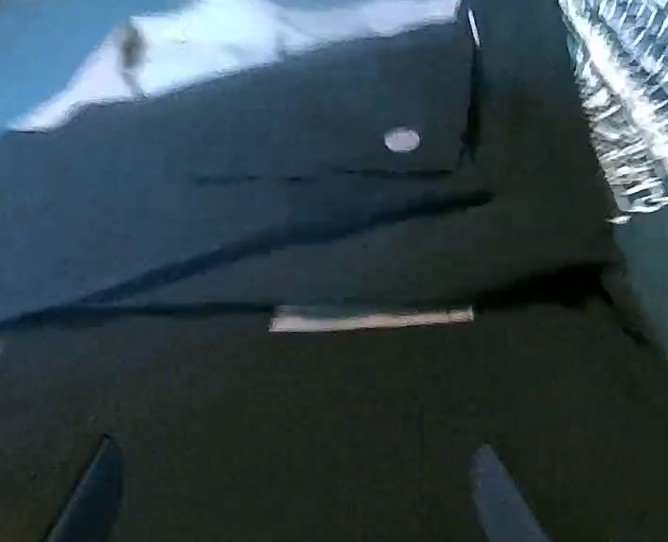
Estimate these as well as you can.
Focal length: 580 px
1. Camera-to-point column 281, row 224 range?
approx. 9.8 inches
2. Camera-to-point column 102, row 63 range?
approx. 18.9 inches
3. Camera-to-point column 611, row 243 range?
approx. 7.6 inches
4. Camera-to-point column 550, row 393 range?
approx. 6.8 inches
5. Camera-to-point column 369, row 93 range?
approx. 11.2 inches
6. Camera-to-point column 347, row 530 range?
approx. 6.9 inches
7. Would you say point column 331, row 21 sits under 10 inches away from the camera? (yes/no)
no
